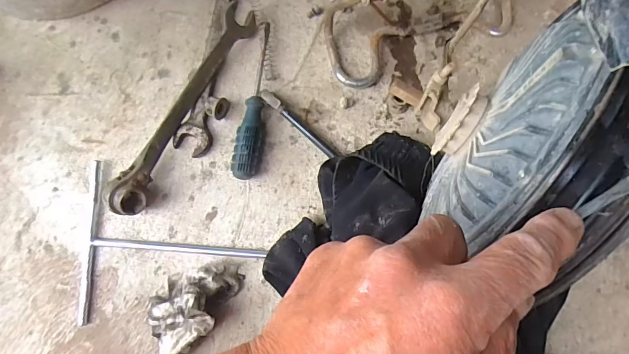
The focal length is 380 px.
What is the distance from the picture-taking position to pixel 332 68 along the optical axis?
1.572 ft

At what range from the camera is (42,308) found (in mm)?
447

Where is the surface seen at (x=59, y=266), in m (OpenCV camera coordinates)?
(-0.298, 0.104, 0.448)

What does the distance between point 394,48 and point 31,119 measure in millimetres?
464

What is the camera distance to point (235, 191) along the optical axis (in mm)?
452

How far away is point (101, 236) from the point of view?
0.45m

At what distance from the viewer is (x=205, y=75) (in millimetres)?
458

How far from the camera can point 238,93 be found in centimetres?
47.5

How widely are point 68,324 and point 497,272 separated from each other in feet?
1.58

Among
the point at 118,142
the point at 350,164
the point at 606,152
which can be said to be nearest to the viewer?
the point at 606,152

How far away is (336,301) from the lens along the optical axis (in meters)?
0.15

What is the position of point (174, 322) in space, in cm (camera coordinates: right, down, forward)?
(-14.8, 15.4, 40.6)

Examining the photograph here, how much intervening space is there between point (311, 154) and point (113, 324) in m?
0.30

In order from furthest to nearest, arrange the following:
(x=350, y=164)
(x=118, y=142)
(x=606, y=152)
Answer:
1. (x=118, y=142)
2. (x=350, y=164)
3. (x=606, y=152)

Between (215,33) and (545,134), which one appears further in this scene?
(215,33)

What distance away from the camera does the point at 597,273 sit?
436mm

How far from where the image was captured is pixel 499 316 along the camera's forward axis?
13.9 centimetres

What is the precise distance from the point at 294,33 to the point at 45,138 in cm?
33.4

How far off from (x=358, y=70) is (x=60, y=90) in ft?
1.23

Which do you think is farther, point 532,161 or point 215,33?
point 215,33

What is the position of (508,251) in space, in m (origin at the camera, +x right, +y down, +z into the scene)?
(0.076, 0.029, 0.150)

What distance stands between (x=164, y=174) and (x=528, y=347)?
42.8 cm
